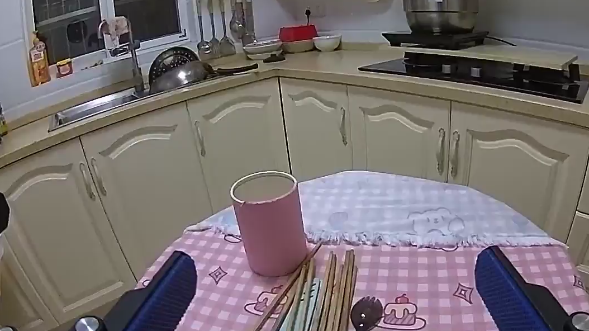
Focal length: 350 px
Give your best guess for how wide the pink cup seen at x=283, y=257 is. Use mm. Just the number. 74
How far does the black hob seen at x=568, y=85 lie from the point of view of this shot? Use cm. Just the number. 86.5
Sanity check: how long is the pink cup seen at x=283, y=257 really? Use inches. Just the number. 5.3
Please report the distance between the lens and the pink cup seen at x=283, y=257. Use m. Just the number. 0.400
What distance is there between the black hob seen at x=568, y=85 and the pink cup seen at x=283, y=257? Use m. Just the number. 0.956
